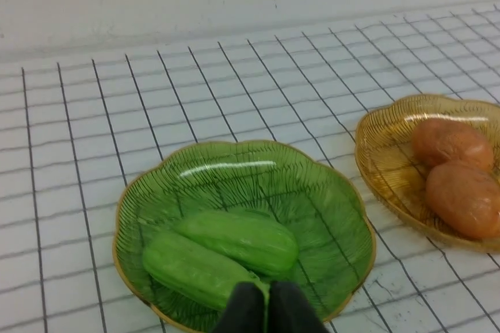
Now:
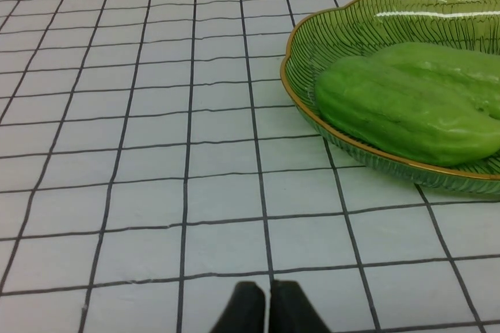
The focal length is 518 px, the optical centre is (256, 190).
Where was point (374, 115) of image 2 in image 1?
[185, 287]
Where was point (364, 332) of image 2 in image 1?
out of view
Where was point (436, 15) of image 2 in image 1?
[230, 165]
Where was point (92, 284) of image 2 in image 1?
out of view
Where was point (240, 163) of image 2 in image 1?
[89, 332]
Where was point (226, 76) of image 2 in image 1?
[69, 236]
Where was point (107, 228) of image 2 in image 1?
out of view
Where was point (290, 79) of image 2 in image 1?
[121, 254]
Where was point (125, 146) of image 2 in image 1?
out of view
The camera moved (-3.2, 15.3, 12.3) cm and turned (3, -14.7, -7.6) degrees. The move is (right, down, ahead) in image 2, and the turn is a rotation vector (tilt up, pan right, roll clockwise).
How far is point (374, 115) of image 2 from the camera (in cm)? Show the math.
Same point in image 1: (185, 287)
Lens distortion: small
With the camera's turn undone = (185, 287) rotated by (-3, 14.7, 7.6) degrees = (304, 313)
Parallax in y = 313 - 115 = 198 px
Pixels from centre = 313 - 190 = 123 px
Depth = (focal length × move down - pixels from centre × move ahead) / parallax = (518 × 15.3 - 123 × 12.3) / 198 = (7925.4 - 1512.9) / 198 = 6412.5 / 198 = 32.4 cm
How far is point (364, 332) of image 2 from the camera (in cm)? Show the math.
Same point in image 1: out of view, so can't triangulate
Depth ≈ 24.9 cm
